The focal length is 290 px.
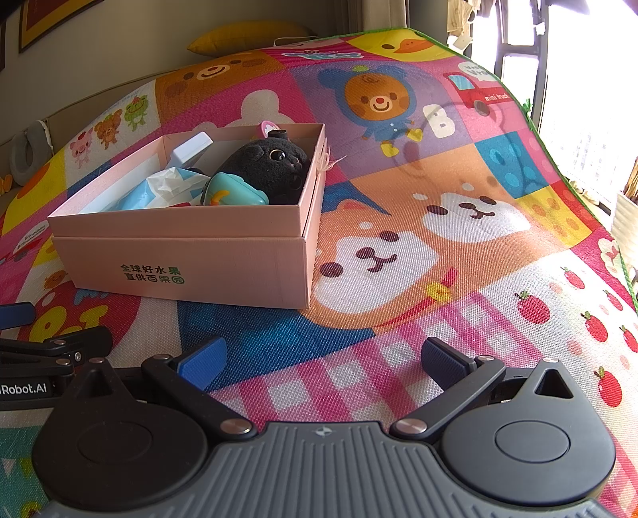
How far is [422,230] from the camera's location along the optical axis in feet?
0.82

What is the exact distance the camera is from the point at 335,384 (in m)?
0.14

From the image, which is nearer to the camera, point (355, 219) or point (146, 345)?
point (146, 345)

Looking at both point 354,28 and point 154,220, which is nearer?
point 154,220

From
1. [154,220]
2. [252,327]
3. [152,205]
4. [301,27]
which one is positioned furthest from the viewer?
[301,27]

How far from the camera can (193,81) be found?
0.35 meters

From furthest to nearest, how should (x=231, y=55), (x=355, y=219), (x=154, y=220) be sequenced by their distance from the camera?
(x=231, y=55)
(x=355, y=219)
(x=154, y=220)

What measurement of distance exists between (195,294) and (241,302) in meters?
0.03

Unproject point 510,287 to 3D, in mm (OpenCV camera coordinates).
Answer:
(143, 15, 195)

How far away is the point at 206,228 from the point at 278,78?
0.31 meters

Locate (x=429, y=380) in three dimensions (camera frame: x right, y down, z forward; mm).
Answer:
(55, 58, 140)

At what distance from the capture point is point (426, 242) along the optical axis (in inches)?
9.24

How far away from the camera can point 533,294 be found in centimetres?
18.9

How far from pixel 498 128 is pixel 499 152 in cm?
4.6

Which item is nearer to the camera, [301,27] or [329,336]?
[329,336]

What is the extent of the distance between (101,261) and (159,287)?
51 mm

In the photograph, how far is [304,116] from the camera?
33.6 centimetres

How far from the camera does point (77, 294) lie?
0.19m

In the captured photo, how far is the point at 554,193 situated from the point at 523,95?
262.1cm

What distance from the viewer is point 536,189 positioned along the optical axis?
0.33 m

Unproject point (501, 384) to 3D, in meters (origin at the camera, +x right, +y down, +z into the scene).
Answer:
(0.053, 0.035, 0.072)

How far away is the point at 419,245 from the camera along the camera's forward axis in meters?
0.23

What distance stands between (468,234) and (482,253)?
0.03 metres
